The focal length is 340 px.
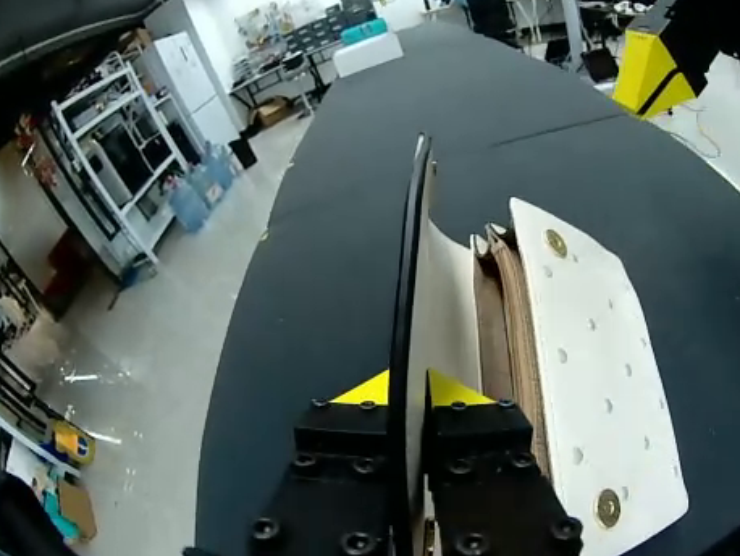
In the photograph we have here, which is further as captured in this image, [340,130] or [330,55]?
[330,55]

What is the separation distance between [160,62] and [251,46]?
1851mm

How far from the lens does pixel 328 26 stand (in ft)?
13.119

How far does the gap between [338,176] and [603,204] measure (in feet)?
1.497

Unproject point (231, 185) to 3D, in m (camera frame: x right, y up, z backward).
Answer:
(-1.564, 0.997, -3.507)

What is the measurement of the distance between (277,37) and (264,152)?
2.295m

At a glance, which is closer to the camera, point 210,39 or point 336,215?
point 336,215

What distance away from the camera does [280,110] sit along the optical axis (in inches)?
185.64

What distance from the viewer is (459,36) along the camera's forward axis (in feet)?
4.253

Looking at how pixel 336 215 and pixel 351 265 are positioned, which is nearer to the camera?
pixel 351 265

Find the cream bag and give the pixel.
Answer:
(598, 351)

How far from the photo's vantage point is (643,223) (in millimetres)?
279

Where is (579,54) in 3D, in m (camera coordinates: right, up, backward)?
(1.189, 1.300, -1.397)

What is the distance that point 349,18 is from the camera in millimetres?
3875

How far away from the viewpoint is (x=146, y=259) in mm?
2962

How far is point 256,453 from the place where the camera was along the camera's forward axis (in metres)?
0.296

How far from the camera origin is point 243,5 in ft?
12.978

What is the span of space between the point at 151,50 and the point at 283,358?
485.7 cm
